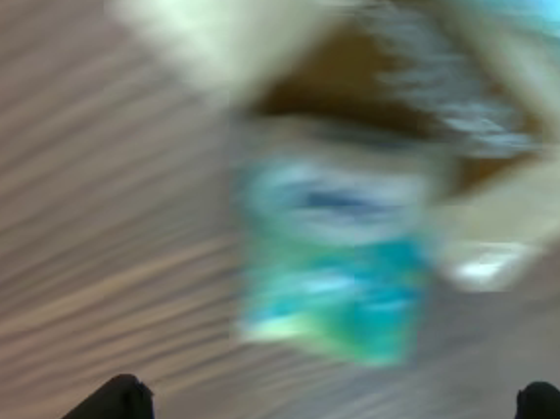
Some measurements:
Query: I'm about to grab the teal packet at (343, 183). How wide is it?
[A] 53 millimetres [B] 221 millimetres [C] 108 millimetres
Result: A
